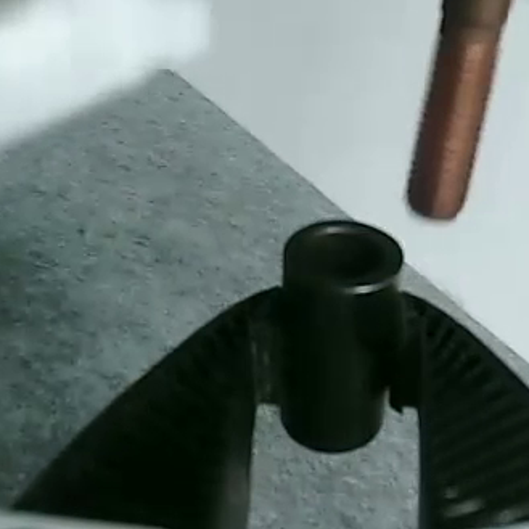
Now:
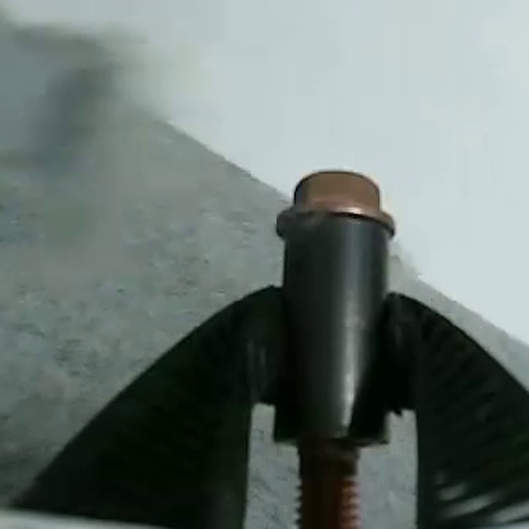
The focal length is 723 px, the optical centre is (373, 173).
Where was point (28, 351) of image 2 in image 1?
hidden
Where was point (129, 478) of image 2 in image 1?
on the gripper
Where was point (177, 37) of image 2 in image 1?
[348, 119]
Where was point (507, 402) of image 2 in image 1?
on the gripper
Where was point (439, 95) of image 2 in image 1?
out of view
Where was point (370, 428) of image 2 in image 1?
on the gripper
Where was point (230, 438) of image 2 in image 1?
on the gripper
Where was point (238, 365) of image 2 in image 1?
on the gripper
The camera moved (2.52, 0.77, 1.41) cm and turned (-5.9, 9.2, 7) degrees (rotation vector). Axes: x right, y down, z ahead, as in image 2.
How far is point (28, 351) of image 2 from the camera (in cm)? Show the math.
In image 1: hidden, so can't triangulate
Depth ≈ 26.7 cm
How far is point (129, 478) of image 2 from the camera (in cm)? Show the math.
In image 1: it moves with the camera, so can't triangulate
Depth ≈ 8.1 cm
